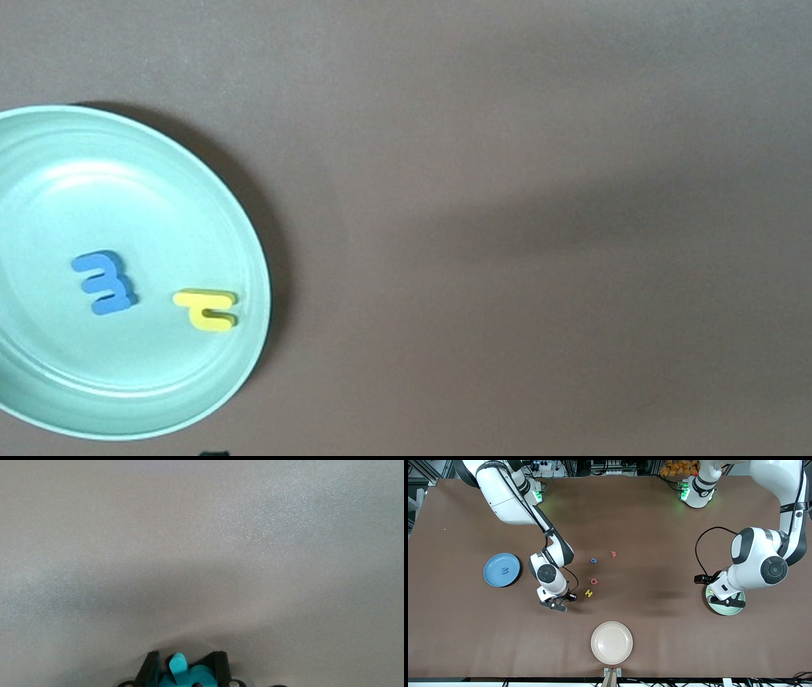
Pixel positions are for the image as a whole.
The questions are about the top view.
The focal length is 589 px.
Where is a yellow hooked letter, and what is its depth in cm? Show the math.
Pixel: (207, 308)
Opposite edges: (205, 289), (205, 330)
Size in the image = 330 - 289 = 41 px
Real size ~ 2.5 cm
Distance from the camera = focal length * real size / size in the image = 589 * 2.5 / 41 = 35.9 cm
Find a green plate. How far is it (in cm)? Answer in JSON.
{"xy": [44, 402], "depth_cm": 35.8}
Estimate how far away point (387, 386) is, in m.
0.386
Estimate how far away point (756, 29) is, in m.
0.326
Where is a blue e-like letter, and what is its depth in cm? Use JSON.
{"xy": [103, 284], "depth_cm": 34.2}
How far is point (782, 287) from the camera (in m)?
0.379
